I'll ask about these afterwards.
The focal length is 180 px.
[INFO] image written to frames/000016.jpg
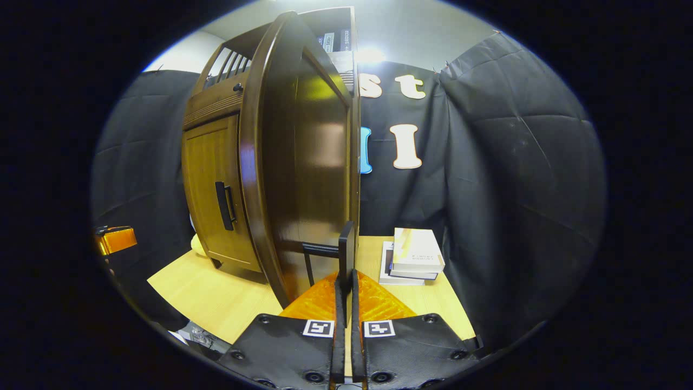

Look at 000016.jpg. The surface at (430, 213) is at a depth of 0.956m.
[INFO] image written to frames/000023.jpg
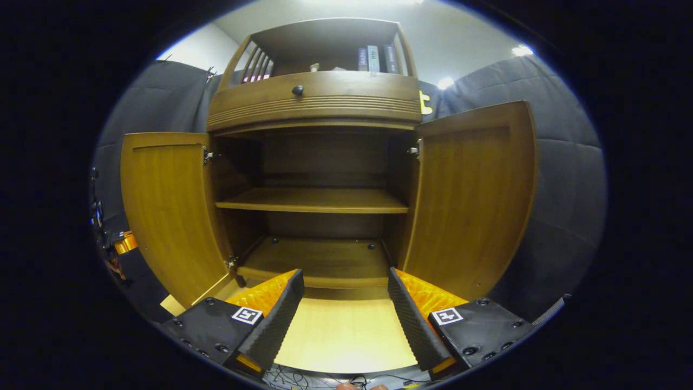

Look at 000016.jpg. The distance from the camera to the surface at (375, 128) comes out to 0.904m.
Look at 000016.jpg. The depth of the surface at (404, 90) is 0.854m.
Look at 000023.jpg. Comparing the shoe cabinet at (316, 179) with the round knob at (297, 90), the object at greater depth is the shoe cabinet.
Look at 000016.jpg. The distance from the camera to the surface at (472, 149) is 0.686m.
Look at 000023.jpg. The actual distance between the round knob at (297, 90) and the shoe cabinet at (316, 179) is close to 0.452m.
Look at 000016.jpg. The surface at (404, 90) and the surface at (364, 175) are 0.684m apart.
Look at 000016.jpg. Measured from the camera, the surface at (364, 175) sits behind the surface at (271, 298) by 0.526m.
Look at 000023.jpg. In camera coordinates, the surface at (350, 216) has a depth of 0.765m.
